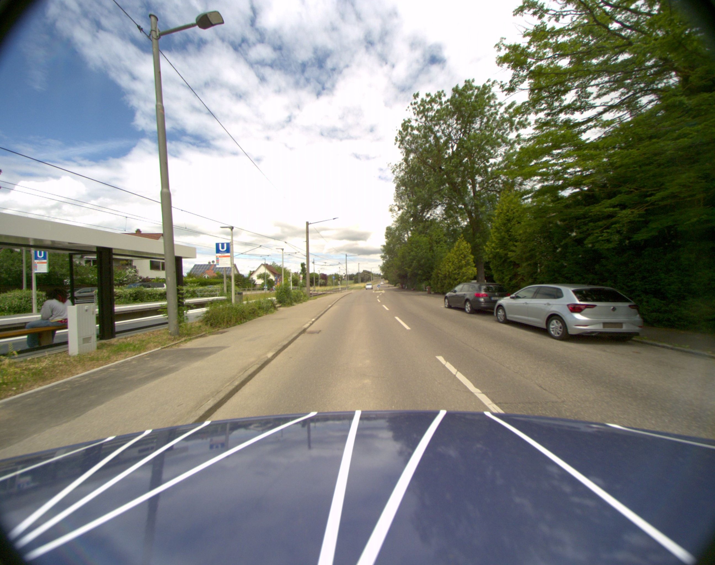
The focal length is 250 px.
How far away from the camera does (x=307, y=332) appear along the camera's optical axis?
8.83 metres

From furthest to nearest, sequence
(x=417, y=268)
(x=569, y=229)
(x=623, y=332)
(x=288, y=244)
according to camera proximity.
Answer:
(x=417, y=268) → (x=288, y=244) → (x=569, y=229) → (x=623, y=332)

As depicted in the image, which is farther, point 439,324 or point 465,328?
point 439,324

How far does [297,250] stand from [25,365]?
25.1 meters

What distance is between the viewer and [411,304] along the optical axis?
1761cm

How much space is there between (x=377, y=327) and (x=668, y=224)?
324 inches

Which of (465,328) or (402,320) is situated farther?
(402,320)

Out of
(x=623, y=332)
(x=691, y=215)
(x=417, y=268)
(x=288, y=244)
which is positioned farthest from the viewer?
(x=417, y=268)

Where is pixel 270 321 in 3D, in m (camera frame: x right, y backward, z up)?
(-3.93, -11.12, -1.62)

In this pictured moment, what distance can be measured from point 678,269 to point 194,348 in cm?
1351

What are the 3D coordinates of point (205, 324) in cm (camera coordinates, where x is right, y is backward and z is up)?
(-545, -892, -141)

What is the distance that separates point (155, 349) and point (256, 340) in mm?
2403

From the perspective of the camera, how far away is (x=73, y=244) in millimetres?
5664

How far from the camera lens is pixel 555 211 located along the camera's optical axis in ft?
27.8

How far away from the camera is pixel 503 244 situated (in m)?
15.5

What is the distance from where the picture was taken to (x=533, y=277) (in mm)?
13032

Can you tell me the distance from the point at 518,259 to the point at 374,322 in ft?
29.3

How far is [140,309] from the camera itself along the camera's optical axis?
16514mm

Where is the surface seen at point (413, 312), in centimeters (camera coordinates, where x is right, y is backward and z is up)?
(283, -1304, -143)

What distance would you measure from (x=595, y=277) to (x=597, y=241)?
1.41 meters

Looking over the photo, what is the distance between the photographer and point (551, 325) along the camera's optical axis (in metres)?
6.58

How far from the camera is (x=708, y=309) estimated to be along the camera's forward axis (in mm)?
6335

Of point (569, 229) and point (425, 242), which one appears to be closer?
point (569, 229)
